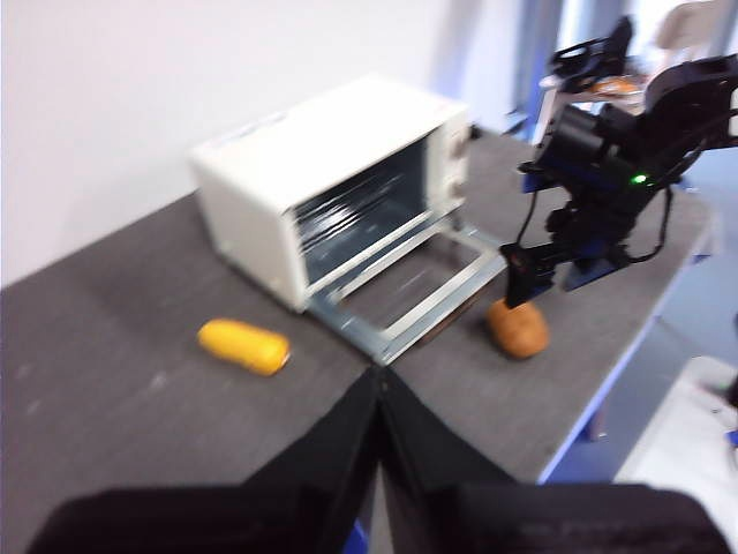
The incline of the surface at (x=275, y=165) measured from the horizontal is 0 deg.
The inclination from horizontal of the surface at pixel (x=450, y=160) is 88 deg.
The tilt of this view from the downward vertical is 47 deg.
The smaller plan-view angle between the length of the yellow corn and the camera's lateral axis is 28 deg.
